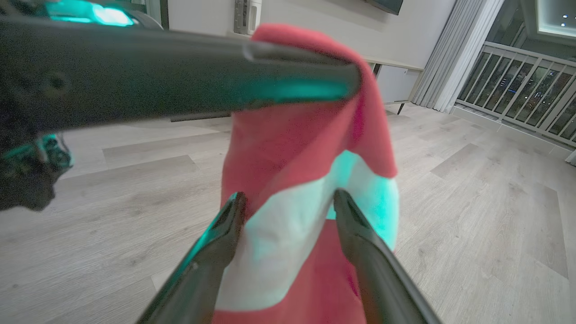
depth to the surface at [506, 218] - 116 cm
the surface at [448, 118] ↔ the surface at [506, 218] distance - 228 cm
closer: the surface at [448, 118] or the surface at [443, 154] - The surface at [443, 154]
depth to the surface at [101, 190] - 80 cm
